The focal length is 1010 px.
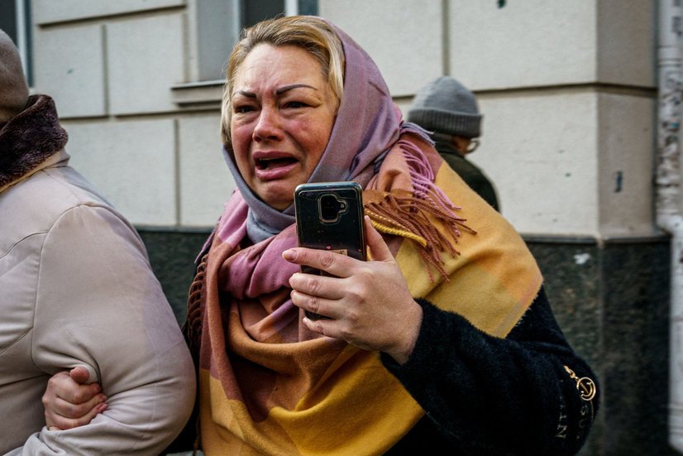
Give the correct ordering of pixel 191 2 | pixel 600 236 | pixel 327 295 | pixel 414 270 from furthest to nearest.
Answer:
pixel 191 2 > pixel 600 236 > pixel 414 270 > pixel 327 295

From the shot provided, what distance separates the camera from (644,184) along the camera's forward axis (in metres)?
5.33

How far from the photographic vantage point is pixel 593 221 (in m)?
5.07

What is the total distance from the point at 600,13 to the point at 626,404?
2001 mm

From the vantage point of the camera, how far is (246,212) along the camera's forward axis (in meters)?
2.09

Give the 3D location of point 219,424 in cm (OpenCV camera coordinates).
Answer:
(-23, 38, 192)

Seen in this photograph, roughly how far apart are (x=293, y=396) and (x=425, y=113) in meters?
3.08

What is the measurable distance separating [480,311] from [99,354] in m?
0.70

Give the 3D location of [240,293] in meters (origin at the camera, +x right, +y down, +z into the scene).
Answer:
(-0.19, 0.12, 1.93)

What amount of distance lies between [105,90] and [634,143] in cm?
407

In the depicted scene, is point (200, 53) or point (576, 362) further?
point (200, 53)

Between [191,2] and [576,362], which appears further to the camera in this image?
[191,2]

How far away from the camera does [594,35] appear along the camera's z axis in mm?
5056

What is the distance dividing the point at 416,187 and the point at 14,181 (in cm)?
77

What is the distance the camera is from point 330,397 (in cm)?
176

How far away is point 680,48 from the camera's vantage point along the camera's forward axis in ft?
17.6

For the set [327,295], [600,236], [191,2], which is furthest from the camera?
[191,2]

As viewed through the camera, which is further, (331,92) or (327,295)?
(331,92)

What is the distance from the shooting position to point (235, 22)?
736 centimetres

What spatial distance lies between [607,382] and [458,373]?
3.77 meters

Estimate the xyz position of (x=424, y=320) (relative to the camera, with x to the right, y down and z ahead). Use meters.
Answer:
(0.13, 0.14, 1.52)

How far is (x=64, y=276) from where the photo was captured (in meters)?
1.85

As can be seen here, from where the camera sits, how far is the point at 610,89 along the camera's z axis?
5.16 meters
